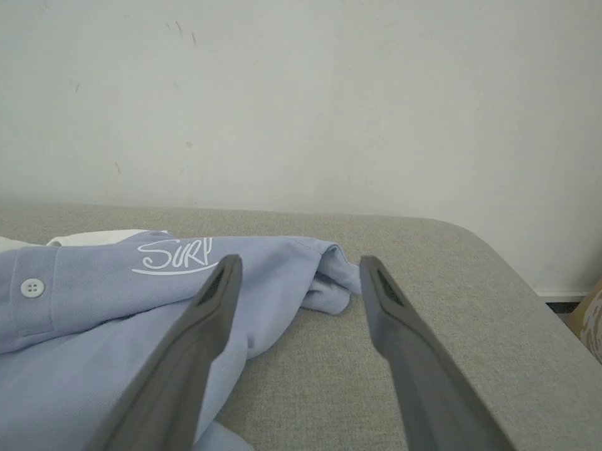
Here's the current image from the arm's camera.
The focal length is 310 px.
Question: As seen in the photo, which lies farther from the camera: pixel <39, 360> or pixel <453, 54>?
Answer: Pixel <453, 54>

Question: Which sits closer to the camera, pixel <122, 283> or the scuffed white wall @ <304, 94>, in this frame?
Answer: Pixel <122, 283>

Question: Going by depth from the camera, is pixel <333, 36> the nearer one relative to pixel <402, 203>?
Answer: Yes

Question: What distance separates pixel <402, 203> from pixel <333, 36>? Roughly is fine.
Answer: Roughly 32 cm

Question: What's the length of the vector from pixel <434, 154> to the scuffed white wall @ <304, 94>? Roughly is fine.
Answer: Roughly 25 cm

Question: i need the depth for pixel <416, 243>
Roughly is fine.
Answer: Roughly 40 cm

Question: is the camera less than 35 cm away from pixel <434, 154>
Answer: No

